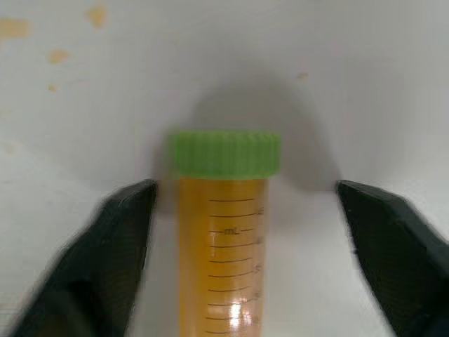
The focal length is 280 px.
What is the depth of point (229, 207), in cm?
8.3
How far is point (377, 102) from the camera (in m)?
0.099
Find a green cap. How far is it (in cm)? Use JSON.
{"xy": [206, 154], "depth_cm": 8.2}
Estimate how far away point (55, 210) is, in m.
0.102
